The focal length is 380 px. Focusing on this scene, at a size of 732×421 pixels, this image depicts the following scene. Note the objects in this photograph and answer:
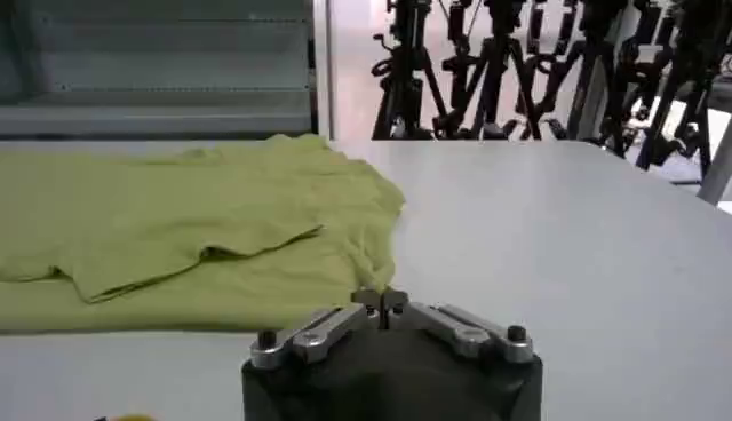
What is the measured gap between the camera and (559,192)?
1.239 feet

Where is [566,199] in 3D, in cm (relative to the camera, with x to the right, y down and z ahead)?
(18.9, -1.8, 36.4)

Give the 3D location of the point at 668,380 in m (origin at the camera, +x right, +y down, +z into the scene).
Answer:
(0.143, 0.078, 0.179)

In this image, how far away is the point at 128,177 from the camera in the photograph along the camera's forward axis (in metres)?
0.405

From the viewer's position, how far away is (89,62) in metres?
1.193

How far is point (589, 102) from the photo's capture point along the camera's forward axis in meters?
1.112

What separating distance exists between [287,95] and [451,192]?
929 mm

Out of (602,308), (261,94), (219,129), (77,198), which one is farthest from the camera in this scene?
(261,94)

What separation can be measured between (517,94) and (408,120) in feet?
1.513

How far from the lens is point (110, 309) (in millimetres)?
217

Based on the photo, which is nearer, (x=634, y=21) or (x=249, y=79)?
(x=634, y=21)

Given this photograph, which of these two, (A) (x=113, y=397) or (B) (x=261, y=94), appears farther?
(B) (x=261, y=94)

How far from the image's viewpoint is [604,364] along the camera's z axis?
188 mm

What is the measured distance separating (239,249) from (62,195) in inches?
8.93

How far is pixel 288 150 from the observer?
488mm

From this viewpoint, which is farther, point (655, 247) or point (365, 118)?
point (365, 118)

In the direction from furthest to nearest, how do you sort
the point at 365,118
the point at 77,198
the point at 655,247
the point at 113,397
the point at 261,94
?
the point at 365,118 > the point at 261,94 > the point at 77,198 > the point at 655,247 > the point at 113,397

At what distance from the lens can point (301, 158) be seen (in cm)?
46.0

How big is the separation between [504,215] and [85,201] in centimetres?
38.6

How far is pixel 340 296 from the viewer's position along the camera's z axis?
22.9 centimetres

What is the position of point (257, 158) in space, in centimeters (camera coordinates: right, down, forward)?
(-13.8, -7.2, 46.2)

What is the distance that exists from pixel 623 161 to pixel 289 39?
104.3 centimetres

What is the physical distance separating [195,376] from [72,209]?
25.5cm
